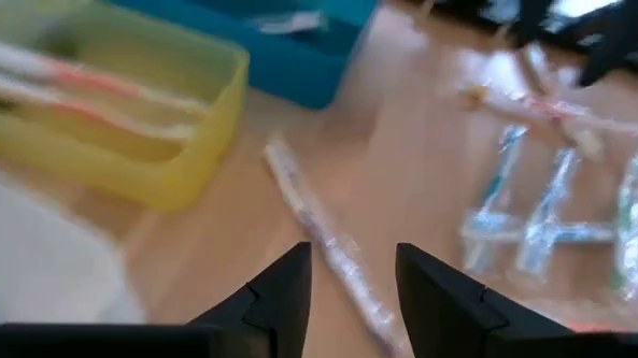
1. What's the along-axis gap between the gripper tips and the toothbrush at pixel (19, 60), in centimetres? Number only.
15.5
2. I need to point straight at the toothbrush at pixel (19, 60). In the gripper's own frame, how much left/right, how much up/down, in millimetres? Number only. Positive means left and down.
215, -63
